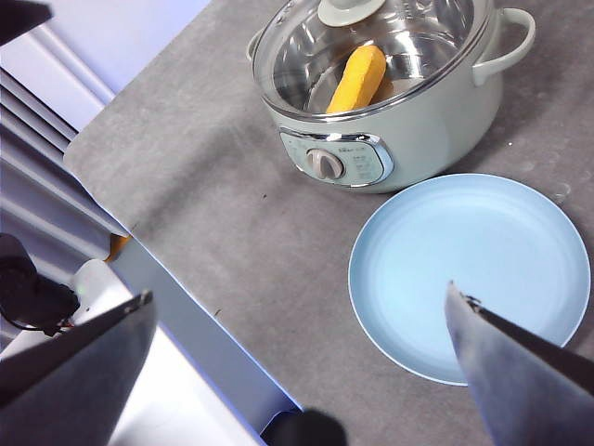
pixel (533, 188) distance from viewpoint: 16.1 in.
range to pixel (133, 330): 4.4 in.
viewer distance to pixel (150, 162): 26.6 in.
